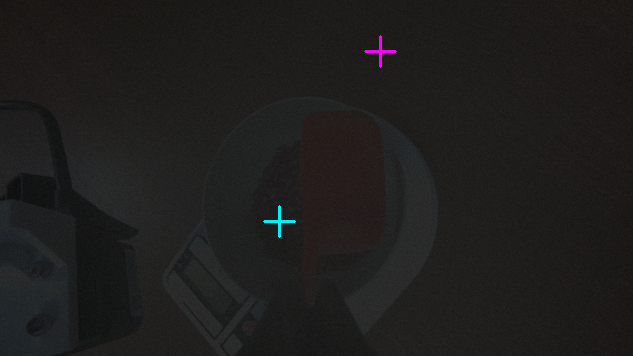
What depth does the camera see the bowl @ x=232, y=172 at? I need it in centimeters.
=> ~21.2 cm.
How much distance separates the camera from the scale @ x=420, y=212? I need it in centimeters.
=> ~20.7 cm.
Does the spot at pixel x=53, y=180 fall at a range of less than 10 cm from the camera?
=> No.
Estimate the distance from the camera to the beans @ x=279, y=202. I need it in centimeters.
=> ~22.5 cm.
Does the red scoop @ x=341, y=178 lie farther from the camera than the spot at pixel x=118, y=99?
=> No.
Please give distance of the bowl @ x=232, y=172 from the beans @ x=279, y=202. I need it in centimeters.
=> ~3.8 cm.
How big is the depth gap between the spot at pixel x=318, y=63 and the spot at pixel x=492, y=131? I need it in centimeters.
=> ~4.6 cm.
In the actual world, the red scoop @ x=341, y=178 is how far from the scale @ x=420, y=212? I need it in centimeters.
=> ~12.7 cm.
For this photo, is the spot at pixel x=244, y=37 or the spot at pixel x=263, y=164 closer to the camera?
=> The spot at pixel x=263, y=164.
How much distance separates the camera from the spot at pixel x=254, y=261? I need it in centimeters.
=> ~20.9 cm.
